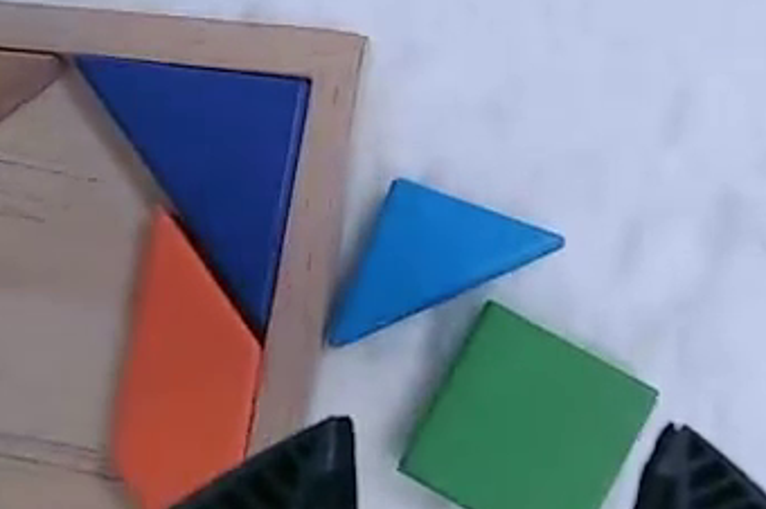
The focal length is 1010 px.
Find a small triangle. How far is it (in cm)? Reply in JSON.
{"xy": [431, 262], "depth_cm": 18.9}
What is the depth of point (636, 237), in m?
0.195
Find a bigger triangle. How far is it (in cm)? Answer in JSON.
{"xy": [208, 154], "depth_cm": 19.4}
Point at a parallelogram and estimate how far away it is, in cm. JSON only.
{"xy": [188, 368], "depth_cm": 19.0}
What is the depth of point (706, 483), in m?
0.113
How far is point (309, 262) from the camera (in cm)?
19.1
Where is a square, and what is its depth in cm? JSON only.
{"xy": [532, 426], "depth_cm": 18.3}
